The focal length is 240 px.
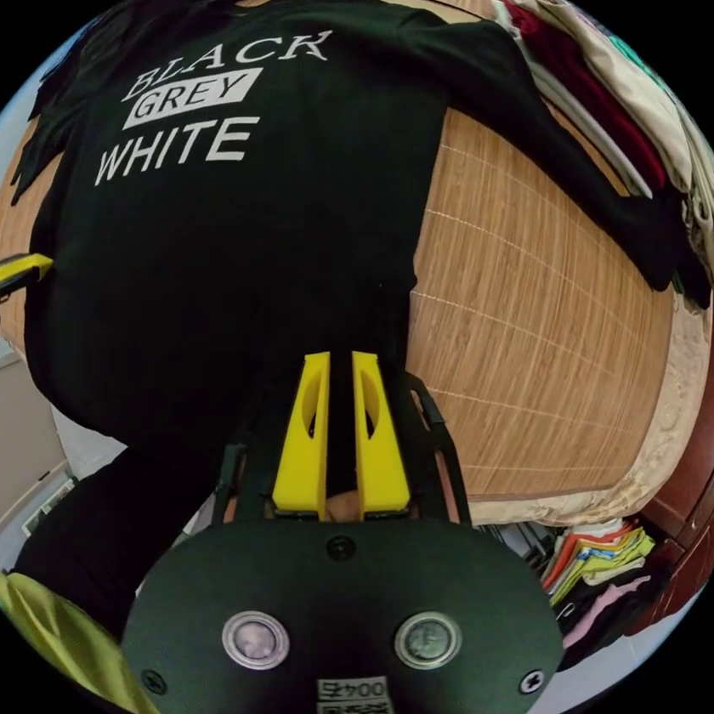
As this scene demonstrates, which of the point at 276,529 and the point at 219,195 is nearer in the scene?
the point at 276,529

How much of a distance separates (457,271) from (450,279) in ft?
0.035

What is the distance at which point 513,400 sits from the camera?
22.0 centimetres

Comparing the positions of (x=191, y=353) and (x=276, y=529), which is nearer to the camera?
(x=276, y=529)

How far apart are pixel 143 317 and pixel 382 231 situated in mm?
231

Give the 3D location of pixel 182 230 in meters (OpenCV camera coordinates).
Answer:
(-0.151, -0.113, 0.155)

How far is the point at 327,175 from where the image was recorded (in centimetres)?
15.7

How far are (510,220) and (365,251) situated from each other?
0.153 meters

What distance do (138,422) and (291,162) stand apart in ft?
0.976

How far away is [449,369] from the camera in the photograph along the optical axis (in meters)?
0.207

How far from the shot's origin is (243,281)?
170mm

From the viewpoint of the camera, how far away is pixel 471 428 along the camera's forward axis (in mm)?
222

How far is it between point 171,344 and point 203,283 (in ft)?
0.212

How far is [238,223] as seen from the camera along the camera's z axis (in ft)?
0.526

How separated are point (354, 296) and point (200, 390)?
0.160 meters

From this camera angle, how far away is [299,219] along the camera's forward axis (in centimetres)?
16.5

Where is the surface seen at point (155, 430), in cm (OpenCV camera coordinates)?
(-21.3, 7.6, 18.5)

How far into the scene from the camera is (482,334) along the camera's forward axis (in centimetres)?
20.3

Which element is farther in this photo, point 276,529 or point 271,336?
point 271,336

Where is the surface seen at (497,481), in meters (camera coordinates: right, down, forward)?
(0.178, 0.152, 0.240)

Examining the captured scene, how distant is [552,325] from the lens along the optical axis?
206mm
